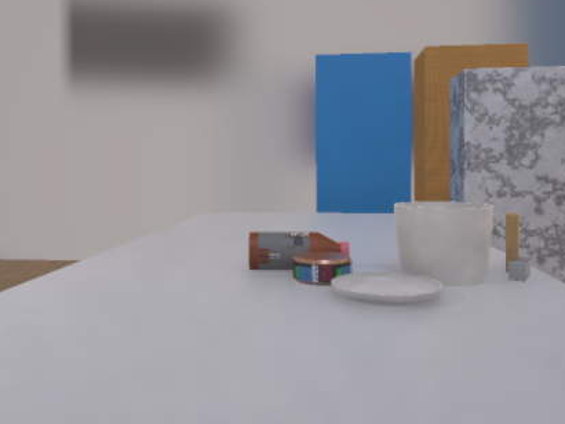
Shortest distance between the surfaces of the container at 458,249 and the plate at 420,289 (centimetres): 1.9
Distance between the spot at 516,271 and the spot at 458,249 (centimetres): 11.2
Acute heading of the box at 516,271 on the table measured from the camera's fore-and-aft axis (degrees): 31
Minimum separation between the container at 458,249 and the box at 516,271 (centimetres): 2.8
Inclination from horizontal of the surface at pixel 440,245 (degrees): 84
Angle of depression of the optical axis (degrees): 5
